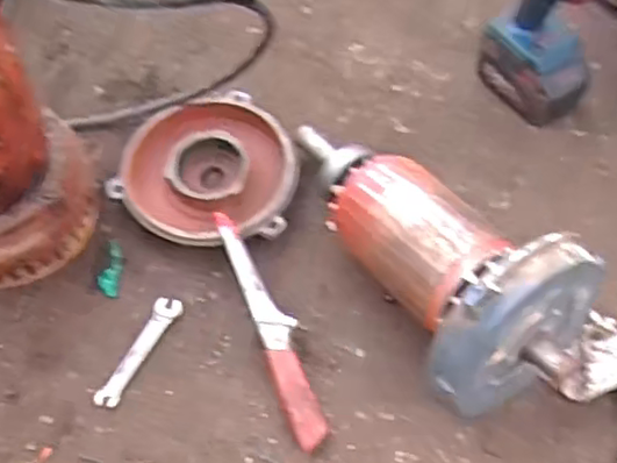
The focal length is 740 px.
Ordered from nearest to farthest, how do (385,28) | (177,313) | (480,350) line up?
(480,350) < (177,313) < (385,28)

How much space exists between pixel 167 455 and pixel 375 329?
0.747ft

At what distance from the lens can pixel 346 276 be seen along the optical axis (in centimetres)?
75.5

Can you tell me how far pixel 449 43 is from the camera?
91.9 cm

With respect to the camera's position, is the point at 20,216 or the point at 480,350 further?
the point at 20,216

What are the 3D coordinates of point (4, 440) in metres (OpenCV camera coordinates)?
(-0.276, 0.189, 0.681)

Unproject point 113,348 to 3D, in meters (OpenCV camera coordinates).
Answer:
(-0.189, 0.113, 0.724)

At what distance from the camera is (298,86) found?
2.886 ft

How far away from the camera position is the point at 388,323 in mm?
732

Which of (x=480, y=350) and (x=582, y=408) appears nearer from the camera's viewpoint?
(x=480, y=350)

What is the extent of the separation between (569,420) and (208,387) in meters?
0.34

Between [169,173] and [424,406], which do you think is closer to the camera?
[424,406]

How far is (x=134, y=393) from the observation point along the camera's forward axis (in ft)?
2.31

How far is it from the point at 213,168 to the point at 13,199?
0.730 feet

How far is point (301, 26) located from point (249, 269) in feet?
1.17

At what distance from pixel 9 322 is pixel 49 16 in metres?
0.40

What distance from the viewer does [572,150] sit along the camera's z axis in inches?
33.32

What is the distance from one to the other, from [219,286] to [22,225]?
19.7 cm

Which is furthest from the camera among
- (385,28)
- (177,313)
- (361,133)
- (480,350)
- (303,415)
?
(385,28)

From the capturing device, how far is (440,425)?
27.12 inches

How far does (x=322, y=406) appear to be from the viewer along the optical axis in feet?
2.33

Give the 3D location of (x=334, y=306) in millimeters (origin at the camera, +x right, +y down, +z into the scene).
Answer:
(26, 75, 749)

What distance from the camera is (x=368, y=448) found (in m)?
0.68
